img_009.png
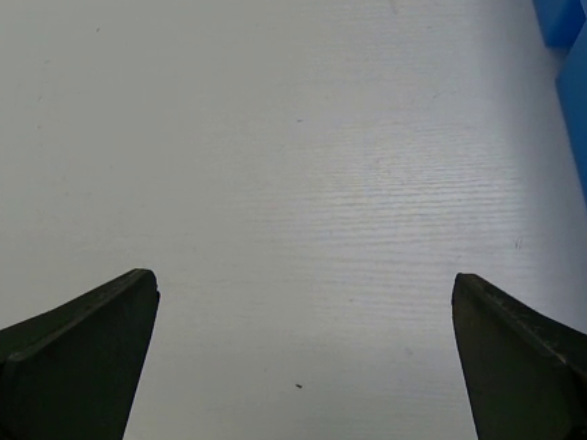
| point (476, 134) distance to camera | 36.1 cm |
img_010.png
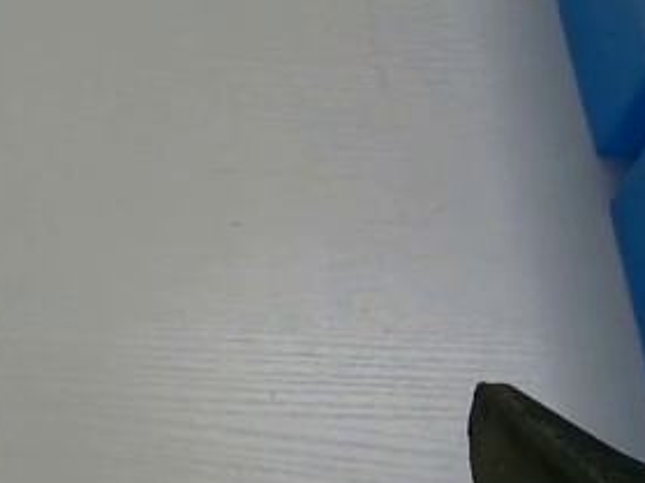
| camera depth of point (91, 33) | 48.2 cm |
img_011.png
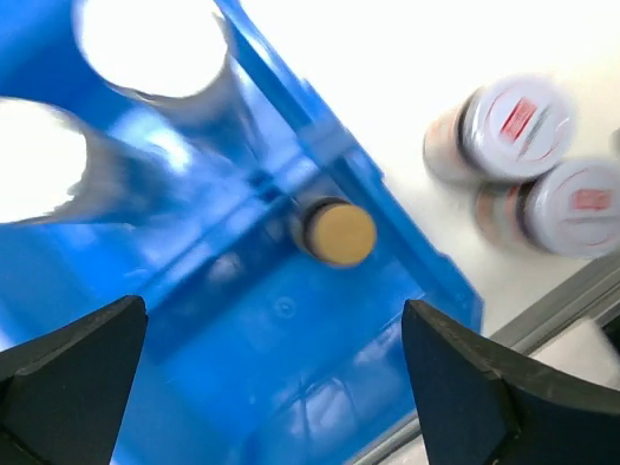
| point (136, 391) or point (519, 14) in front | point (136, 391) |
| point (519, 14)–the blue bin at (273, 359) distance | 34.6 cm |
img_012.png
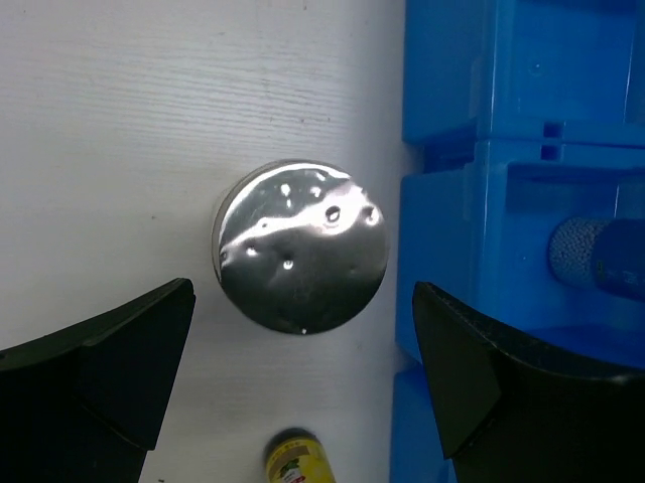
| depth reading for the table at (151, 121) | 24.6 cm |
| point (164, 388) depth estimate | 12.4 cm |
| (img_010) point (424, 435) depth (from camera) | 39.6 cm |
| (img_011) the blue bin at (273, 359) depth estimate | 37.8 cm |
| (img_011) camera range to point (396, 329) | 37.1 cm |
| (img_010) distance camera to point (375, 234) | 43.7 cm |
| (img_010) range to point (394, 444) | 39.4 cm |
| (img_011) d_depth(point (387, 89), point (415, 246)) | 5.6 cm |
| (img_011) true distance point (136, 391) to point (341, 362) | 16.3 cm |
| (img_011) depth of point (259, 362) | 37.8 cm |
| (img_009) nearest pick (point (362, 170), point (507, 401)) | point (507, 401) |
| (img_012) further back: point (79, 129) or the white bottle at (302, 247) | point (79, 129) |
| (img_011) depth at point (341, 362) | 38.2 cm |
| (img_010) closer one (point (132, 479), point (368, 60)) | point (132, 479) |
